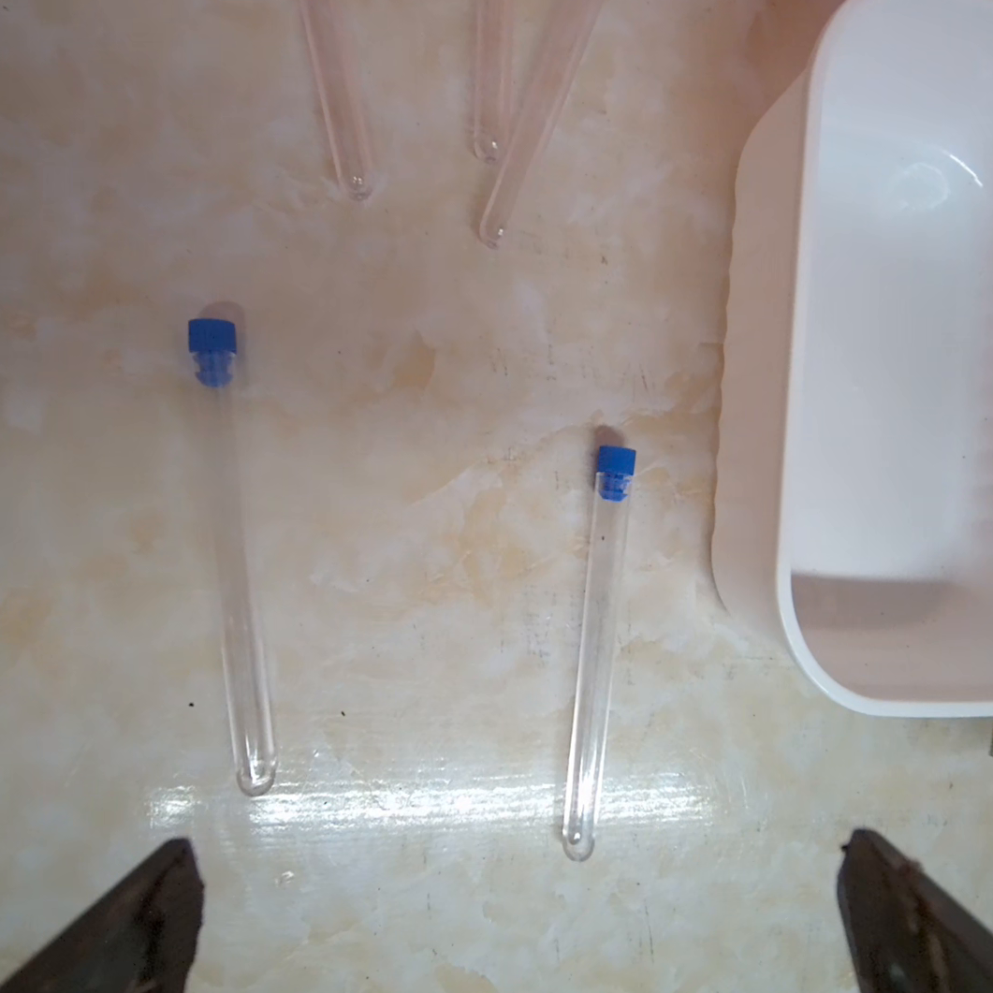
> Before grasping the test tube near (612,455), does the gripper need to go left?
no
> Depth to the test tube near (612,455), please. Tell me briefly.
About 25.4 cm.
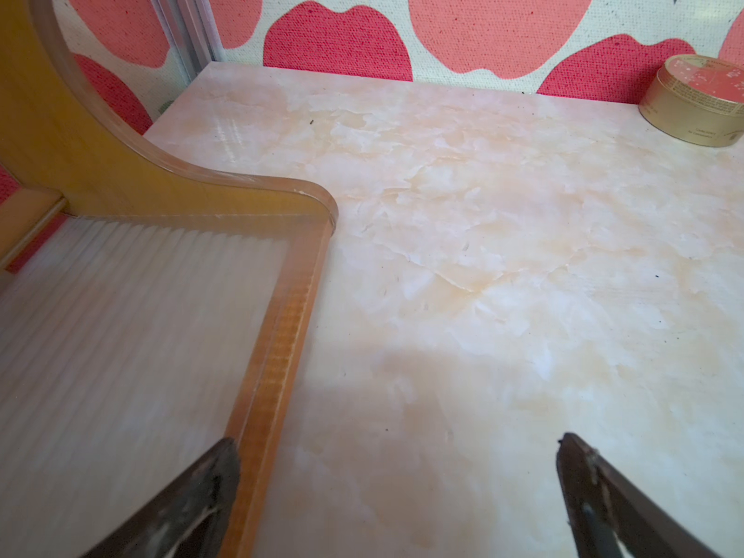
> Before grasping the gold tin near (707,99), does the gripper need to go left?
no
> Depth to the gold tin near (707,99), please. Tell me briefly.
About 28.2 cm.
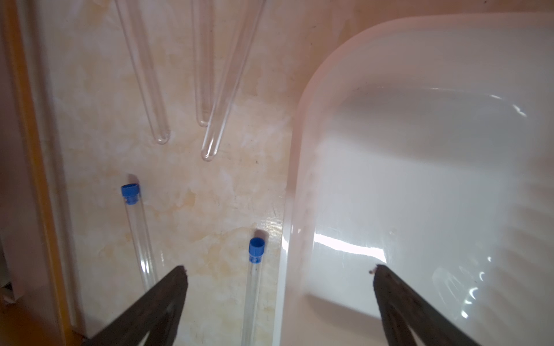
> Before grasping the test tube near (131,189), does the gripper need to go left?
yes
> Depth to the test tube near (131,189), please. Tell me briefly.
About 21.5 cm.
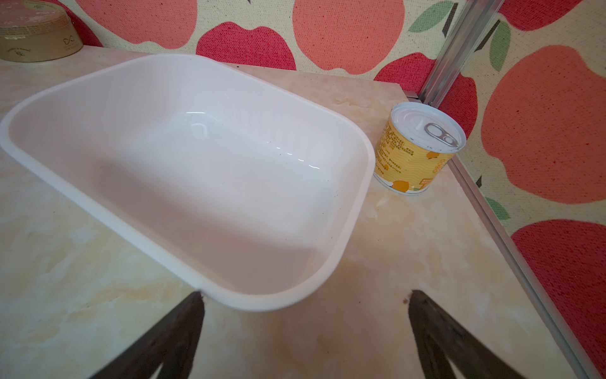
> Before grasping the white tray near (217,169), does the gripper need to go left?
yes
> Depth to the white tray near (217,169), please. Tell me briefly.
About 21.9 cm.
